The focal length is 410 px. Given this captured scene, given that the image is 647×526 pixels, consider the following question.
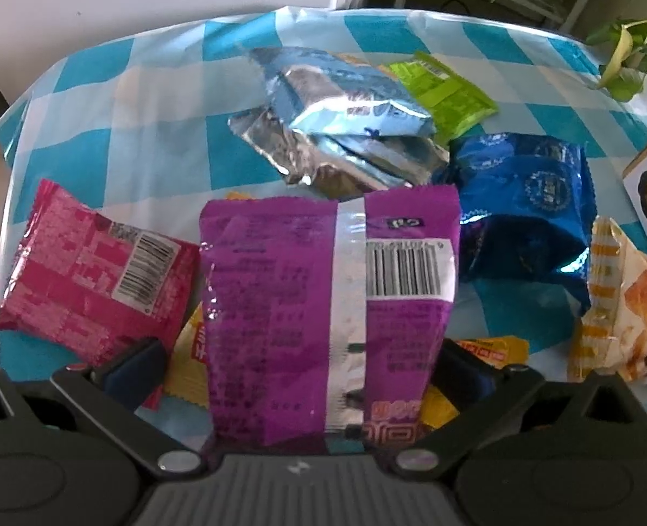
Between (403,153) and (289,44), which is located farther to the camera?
(289,44)

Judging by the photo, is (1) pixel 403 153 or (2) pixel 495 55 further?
(2) pixel 495 55

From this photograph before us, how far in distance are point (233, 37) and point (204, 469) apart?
274 mm

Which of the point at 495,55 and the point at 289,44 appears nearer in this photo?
the point at 289,44

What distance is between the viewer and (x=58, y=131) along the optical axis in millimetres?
196

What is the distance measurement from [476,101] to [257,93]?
0.456 feet

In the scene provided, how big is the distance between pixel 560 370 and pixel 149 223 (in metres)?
0.208

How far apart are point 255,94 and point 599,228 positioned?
0.645ft

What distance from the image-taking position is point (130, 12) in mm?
297

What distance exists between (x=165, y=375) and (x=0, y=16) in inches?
19.75

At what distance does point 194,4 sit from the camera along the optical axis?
0.930ft

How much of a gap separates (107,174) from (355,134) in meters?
0.127

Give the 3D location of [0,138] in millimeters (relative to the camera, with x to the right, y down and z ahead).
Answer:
(-274, -104, 251)

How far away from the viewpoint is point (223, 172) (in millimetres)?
191

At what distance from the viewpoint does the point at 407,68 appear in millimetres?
229

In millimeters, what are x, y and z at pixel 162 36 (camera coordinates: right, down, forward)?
(-117, -166, 246)

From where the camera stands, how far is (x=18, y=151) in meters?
0.189

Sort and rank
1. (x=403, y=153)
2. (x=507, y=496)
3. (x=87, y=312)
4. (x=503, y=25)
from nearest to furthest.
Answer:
(x=507, y=496) < (x=87, y=312) < (x=403, y=153) < (x=503, y=25)

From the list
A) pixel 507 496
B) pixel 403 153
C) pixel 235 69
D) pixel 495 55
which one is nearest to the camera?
pixel 507 496

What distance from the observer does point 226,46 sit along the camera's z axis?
0.244 metres

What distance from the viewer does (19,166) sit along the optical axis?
18.3 centimetres

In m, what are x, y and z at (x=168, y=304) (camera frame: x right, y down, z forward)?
(-0.059, 0.016, 0.147)

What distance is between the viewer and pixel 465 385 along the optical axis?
0.347ft
